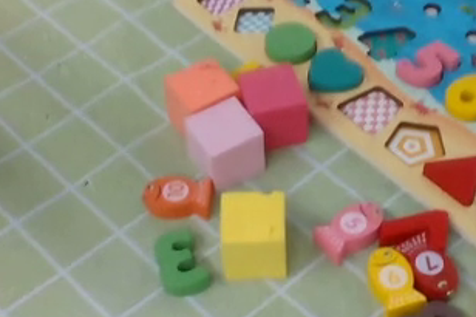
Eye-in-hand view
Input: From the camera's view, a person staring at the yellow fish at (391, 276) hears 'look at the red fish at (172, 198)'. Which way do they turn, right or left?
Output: left
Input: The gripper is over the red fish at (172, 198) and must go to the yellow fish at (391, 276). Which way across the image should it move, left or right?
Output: right
